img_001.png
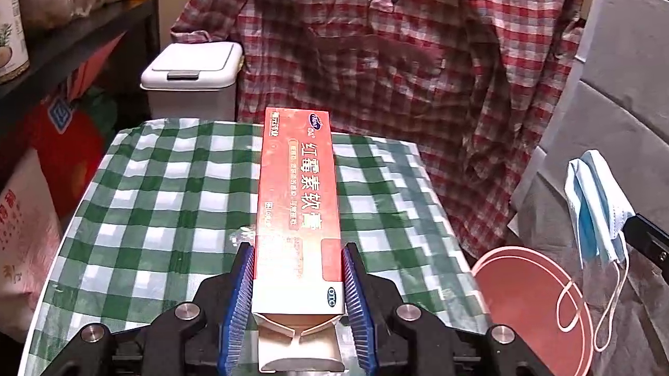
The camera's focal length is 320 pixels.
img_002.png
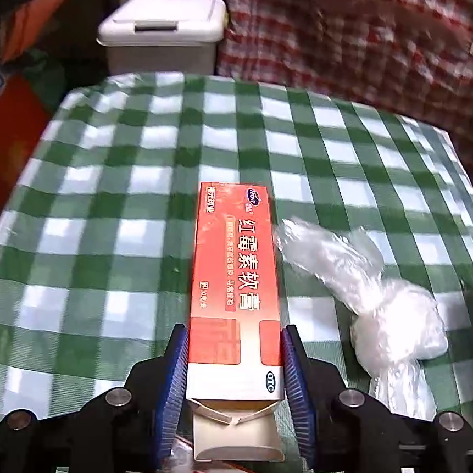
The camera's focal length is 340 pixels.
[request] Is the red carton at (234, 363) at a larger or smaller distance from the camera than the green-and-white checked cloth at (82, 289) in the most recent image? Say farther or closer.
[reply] closer
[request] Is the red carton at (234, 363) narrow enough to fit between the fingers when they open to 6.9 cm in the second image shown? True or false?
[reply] true
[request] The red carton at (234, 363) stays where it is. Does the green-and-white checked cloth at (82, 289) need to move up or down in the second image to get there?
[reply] down
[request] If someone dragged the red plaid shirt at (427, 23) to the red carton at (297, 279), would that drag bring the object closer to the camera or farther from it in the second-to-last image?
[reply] closer
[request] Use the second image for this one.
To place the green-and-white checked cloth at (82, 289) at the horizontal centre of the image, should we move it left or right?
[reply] right
